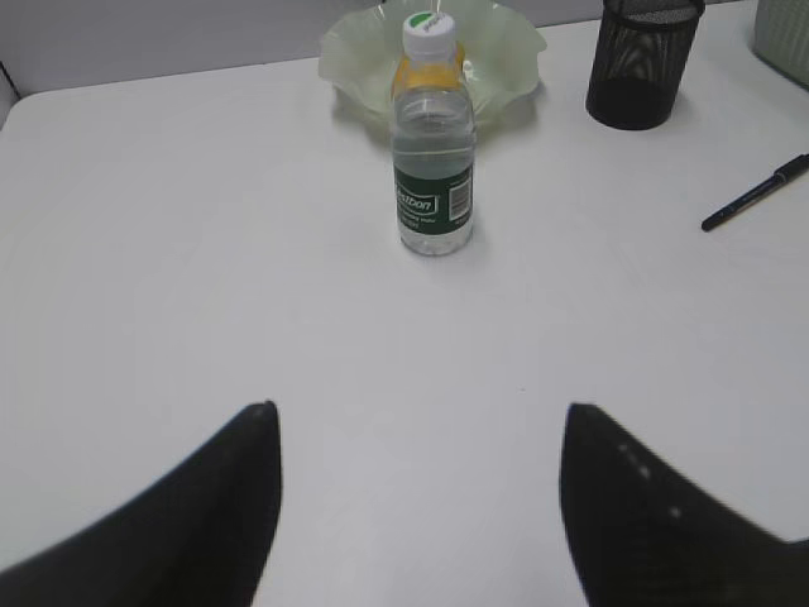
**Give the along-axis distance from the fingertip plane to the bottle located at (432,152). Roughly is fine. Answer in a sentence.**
The approach-axis offset between the TCP and the bottle located at (432,152) is 31 cm.

